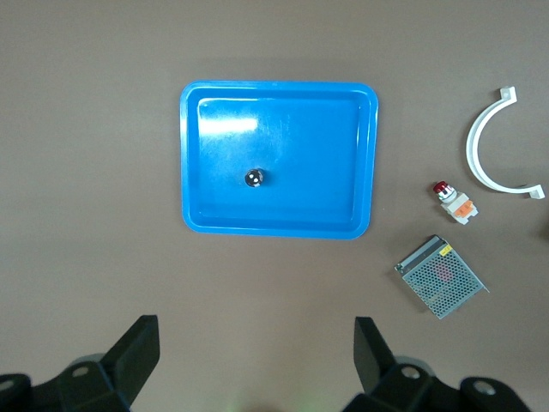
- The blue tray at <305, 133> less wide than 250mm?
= no
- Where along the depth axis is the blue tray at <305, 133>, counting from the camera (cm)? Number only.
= 58.9
